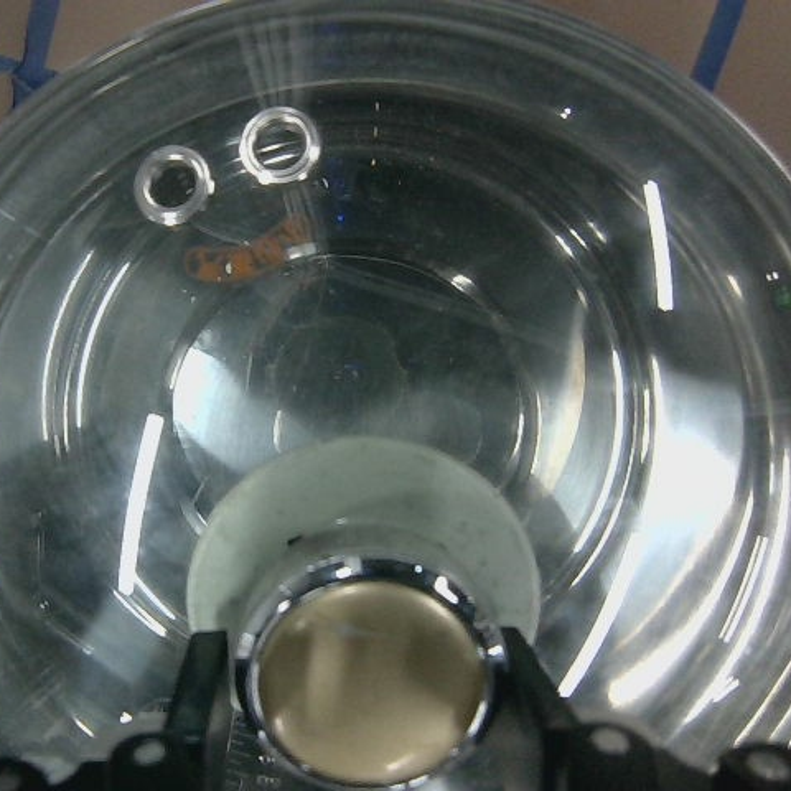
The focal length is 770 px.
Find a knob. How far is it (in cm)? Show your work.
Location: (360, 661)
Opposite edges: (236, 669), (498, 669)
Span in pixels = 498 - 236 = 262 px
Actual span ≈ 4.5 cm
Distance from the camera = focal length × actual span / span in pixels = 770 × 4.5 / 262 = 13.2 cm
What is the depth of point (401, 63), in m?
0.17
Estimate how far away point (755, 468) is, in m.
0.20
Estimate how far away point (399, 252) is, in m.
0.26
